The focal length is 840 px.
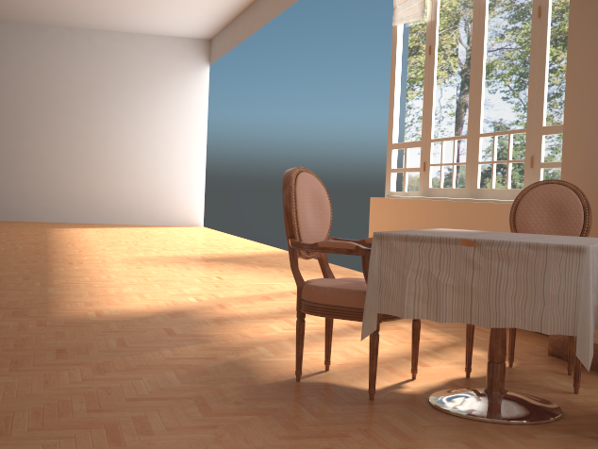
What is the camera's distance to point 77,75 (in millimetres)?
17020

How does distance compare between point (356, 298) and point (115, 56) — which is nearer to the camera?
point (356, 298)

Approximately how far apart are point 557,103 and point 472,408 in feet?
9.29

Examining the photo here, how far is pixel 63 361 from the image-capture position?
149 inches

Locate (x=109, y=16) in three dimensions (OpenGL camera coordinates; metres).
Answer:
(-3.58, 3.94, -15.72)

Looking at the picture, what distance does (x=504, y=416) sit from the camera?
3121mm

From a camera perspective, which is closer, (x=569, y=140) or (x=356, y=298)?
(x=356, y=298)

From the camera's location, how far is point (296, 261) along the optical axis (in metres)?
3.61

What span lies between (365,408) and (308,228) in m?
0.85

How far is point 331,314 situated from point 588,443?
107 centimetres

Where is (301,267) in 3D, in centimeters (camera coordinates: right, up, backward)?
(3, -47, -915)

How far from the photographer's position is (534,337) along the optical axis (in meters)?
5.10

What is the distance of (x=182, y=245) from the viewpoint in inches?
464

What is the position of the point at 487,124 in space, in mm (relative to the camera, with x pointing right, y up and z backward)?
(1398, 740, -6241)

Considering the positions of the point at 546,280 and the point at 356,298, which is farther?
the point at 356,298

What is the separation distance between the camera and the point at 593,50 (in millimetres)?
4219

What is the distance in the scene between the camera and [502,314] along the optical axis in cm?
292

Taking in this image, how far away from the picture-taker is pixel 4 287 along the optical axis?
6.35 metres

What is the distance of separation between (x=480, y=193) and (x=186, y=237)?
824 centimetres

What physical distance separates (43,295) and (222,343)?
211 cm

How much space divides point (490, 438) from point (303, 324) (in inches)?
39.2

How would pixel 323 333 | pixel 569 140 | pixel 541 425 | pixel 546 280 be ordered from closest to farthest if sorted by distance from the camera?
pixel 546 280 → pixel 541 425 → pixel 569 140 → pixel 323 333

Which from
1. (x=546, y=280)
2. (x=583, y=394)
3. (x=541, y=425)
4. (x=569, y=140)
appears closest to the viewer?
(x=546, y=280)
